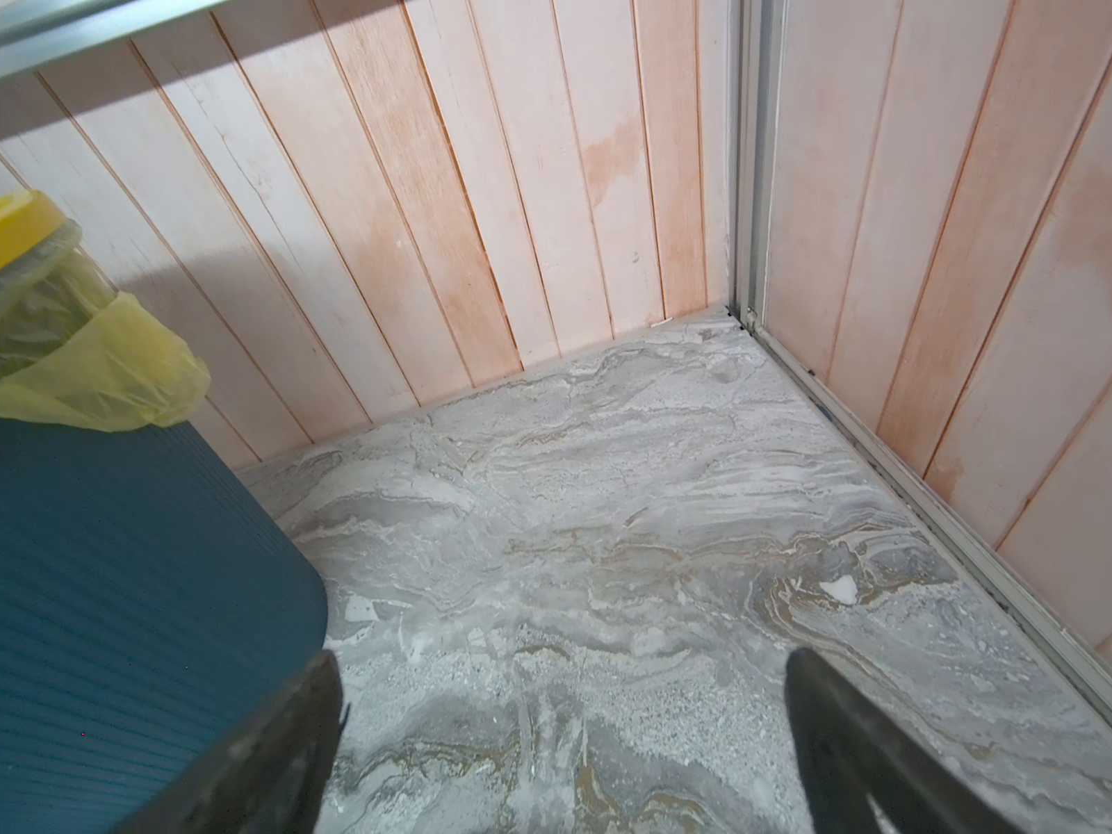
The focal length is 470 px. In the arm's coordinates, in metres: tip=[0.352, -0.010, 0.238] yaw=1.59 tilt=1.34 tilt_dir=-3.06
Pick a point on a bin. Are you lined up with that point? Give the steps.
Bin: pixel (71, 577)
Where the gripper would land if it went straight down: below the image
Gap right in the image ≈ -0.235 m
Gap up in the image ≈ 0.078 m
Image right, in the arm's axes = (cos(yaw), sin(yaw)) = (cos(1.59), sin(1.59)) = (-0.019, 1.000)
Image up, in the arm's axes = (-sin(yaw), cos(yaw)) = (-1.000, -0.019)
Move = gap right · image right + gap up · image up = -0.235 · (-0.019, 1.000) + 0.078 · (-1.000, -0.019) = (-0.074, -0.236) m
New position = tip + move = (0.352, -0.010) + (-0.074, -0.236) = (0.278, -0.246) m
Length of the move = √((-0.074)² + (-0.236)²) = 0.247 m
Lined up (within 0.02 m)? 0.247 ≥ 0.02, so no
